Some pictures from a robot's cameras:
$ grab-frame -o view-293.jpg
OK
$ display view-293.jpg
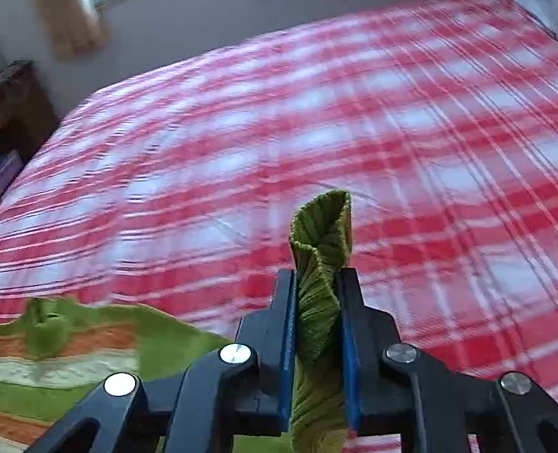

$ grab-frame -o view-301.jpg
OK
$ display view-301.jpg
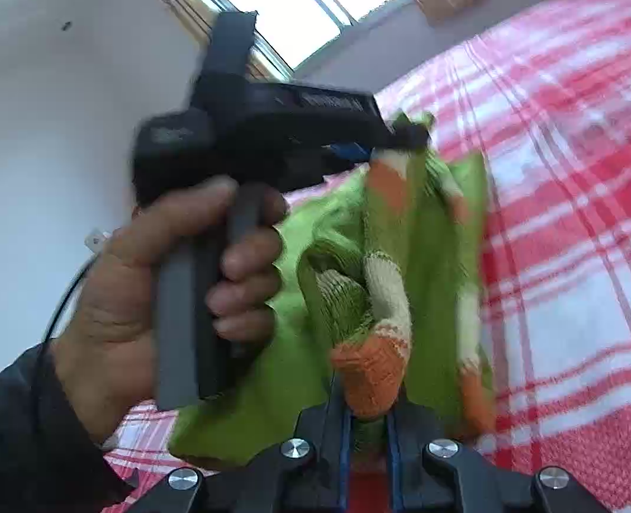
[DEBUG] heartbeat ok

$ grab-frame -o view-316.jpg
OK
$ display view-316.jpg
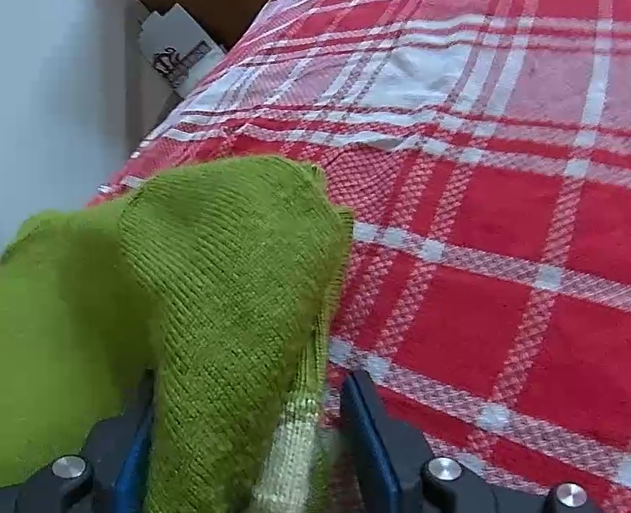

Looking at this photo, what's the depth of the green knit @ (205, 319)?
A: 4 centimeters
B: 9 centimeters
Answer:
B
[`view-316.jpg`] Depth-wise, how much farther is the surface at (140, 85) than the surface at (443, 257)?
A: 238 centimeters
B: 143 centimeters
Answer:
B
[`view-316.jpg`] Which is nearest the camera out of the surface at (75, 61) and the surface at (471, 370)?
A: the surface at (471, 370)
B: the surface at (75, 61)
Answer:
A
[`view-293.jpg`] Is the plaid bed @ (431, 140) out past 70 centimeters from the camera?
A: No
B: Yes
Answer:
A
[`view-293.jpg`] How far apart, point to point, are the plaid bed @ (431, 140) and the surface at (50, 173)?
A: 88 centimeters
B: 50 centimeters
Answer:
A
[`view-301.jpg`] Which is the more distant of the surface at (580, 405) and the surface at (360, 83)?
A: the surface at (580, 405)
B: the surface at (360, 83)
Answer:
B
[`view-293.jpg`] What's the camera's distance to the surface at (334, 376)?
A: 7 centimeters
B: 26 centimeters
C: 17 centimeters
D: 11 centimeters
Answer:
D
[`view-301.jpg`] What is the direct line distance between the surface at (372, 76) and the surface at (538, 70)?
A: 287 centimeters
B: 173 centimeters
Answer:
B
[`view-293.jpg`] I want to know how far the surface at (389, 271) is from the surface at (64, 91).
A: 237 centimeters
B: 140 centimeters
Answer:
A
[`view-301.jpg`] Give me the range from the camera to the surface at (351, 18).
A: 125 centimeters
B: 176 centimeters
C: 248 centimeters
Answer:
B
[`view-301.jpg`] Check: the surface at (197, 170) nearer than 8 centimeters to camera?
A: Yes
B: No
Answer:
B
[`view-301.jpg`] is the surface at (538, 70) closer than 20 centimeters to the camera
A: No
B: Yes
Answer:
A
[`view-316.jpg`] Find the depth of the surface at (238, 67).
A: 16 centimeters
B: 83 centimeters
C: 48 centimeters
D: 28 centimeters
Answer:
D
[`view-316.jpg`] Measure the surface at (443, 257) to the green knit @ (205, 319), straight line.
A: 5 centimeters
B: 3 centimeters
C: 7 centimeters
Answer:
C
